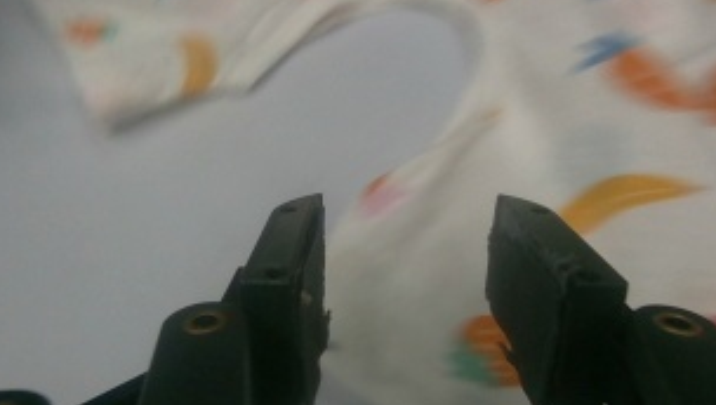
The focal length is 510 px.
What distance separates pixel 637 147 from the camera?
0.187 metres

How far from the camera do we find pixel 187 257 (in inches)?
6.92

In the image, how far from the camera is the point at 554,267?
0.249ft

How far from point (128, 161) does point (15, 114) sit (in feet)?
0.231

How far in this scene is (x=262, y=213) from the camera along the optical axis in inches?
7.25

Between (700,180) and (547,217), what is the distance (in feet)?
0.395

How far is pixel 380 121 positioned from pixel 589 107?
0.270ft

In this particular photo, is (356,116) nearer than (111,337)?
No

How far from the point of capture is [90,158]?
209 millimetres

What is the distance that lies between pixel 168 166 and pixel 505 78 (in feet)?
0.460

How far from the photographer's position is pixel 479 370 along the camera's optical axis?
0.144 m

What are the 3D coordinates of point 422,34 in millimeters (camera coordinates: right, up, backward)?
(30, 77, -235)

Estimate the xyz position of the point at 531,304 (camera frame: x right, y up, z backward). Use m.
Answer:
(0.027, -0.016, -0.081)

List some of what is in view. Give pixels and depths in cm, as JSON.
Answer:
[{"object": "blurred hem", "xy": [413, 319], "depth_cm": 15.5}]

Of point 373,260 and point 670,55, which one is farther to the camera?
point 670,55

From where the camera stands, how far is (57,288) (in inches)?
6.82

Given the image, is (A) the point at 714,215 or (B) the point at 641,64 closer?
(A) the point at 714,215

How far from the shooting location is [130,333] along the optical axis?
0.528 ft
